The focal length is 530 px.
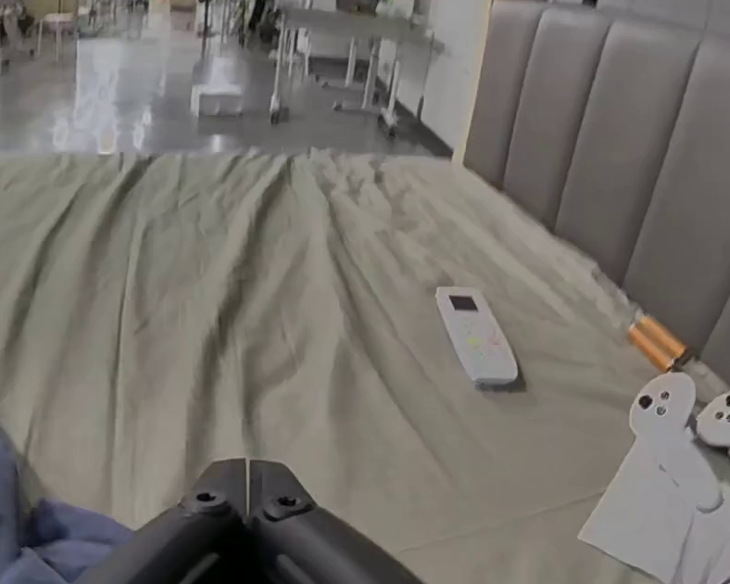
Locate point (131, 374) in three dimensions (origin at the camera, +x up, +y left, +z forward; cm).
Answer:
(-6.8, 17.9, 37.9)

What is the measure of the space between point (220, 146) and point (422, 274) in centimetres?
212.6

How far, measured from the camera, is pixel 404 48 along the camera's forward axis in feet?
11.94

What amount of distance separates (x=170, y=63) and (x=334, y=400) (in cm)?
486.9

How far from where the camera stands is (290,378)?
0.42 metres

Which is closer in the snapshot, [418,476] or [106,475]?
[106,475]

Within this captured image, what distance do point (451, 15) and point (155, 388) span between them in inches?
122.61

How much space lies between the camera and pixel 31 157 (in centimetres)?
72.8

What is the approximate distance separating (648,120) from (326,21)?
9.280ft

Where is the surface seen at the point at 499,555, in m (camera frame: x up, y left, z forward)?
(-0.169, -0.093, 0.313)

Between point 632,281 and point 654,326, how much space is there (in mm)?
84

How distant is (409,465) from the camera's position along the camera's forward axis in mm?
366

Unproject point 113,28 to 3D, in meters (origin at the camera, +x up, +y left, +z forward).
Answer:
(3.148, 2.898, 5.202)

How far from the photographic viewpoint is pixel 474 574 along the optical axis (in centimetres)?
29.9

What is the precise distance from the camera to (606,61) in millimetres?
649

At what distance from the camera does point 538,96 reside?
0.79 metres

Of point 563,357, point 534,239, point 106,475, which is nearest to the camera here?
point 106,475

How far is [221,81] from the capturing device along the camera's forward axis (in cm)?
399.6

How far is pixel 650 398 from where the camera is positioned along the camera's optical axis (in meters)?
0.44

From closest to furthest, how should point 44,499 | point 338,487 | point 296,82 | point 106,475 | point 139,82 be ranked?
point 44,499, point 106,475, point 338,487, point 139,82, point 296,82

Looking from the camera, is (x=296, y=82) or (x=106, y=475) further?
(x=296, y=82)

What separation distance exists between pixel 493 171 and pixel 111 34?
19.711 feet

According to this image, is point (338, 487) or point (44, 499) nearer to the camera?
point (44, 499)
